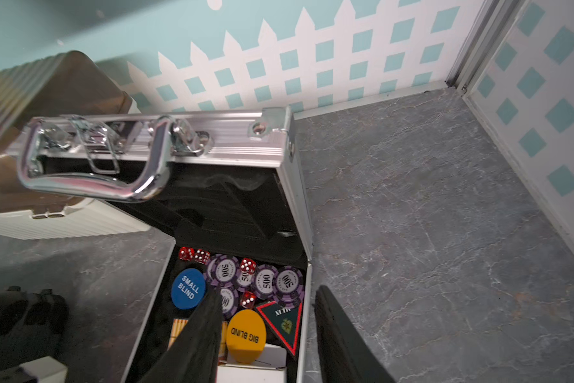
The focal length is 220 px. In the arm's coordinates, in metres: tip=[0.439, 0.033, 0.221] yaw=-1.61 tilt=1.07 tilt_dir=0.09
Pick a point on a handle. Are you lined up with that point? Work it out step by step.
Handle: at (78, 184)
Spot straight below the gripper: (303, 327)
Gap right in the picture ≈ -0.099 m
Gap up in the picture ≈ 0.053 m
Picture right, in the arm's axes = (cos(yaw), sin(yaw)) = (cos(-1.61), sin(-1.61)) = (-0.039, -0.999)
Picture up, in the arm's axes = (-sin(yaw), cos(yaw)) = (0.999, -0.039)
Move = gap right × picture right + gap up × picture up = -0.099 × (-0.039, -0.999) + 0.053 × (0.999, -0.039) = (0.057, 0.097) m
Goal = tip + move = (0.439, 0.033) + (0.057, 0.097) = (0.496, 0.130) m
Distance to move = √(0.057² + 0.097²) = 0.113 m
Lined up (within 0.02 m)? 0.113 ≥ 0.02, so no
